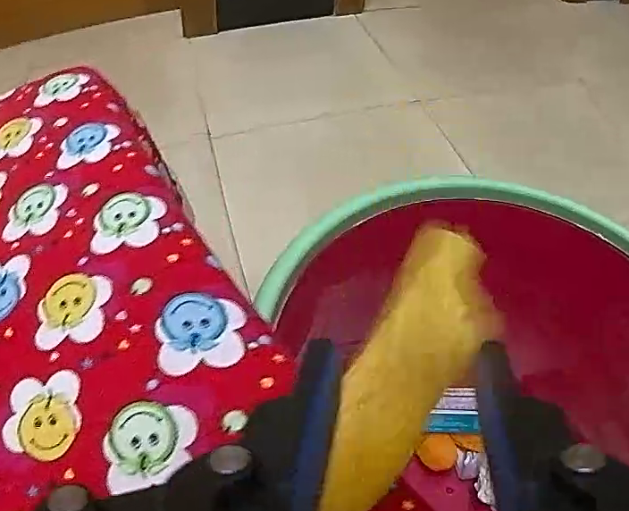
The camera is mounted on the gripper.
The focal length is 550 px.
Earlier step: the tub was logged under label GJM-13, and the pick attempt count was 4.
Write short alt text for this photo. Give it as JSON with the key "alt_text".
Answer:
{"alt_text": "A blurry yellow object between gripper fingers over a red tub with a green rim, beside a red cloth with smiling flowers"}
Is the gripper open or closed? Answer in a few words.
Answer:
Partly open, fingers apart
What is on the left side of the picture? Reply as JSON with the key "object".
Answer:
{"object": "surface covered in patterned cloth"}
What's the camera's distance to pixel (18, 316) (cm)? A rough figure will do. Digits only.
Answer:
22
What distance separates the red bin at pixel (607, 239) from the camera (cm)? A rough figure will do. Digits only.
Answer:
29
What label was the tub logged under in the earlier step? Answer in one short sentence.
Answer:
The tub was logged under label GJM-13.
